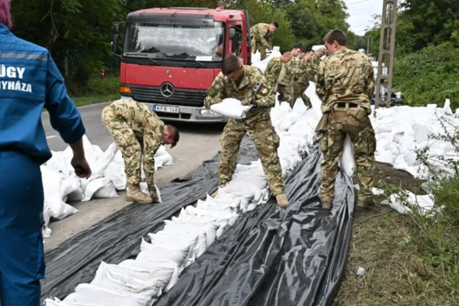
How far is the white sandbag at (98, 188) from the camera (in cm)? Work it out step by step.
Edge pixels: (83, 190), (114, 186)
True size ~ 35.3 cm
Apparent size = sqrt((114 - 83)**2 + (190 - 186)**2) = 31 px
Focal length ~ 550 px
Distance from the camera = focal length * true size / apparent size = 550 * 35.3 / 31 = 626.3 cm
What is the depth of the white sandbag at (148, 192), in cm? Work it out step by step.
Edge pixels: (139, 184), (162, 201)
True size ~ 32.4 cm
Apparent size = sqrt((162 - 139)**2 + (201 - 184)**2) = 29 px
Distance from the camera = focal length * true size / apparent size = 550 * 32.4 / 29 = 614.5 cm
